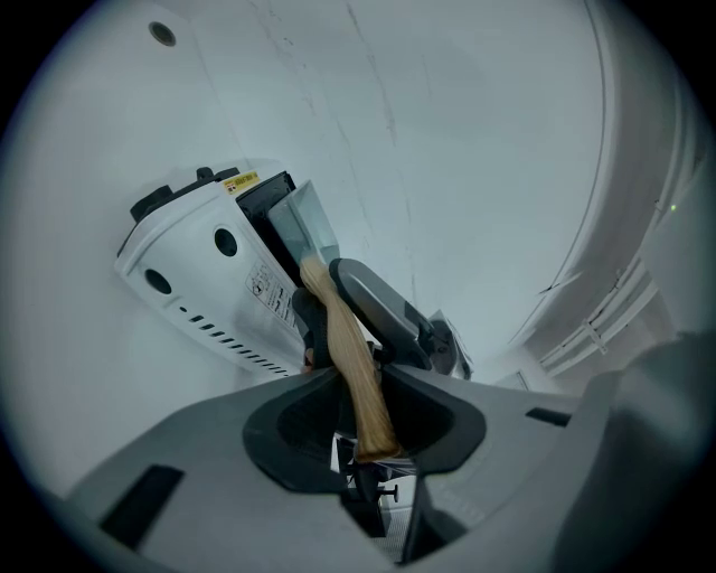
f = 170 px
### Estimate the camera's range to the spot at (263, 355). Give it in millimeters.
149 millimeters

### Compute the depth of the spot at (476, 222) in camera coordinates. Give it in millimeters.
455 millimeters

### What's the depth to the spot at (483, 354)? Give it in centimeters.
132.2 centimeters

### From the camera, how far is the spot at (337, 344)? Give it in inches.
3.9 inches

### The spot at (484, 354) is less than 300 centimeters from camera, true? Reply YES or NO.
YES

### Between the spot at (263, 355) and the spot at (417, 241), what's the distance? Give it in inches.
18.6 inches

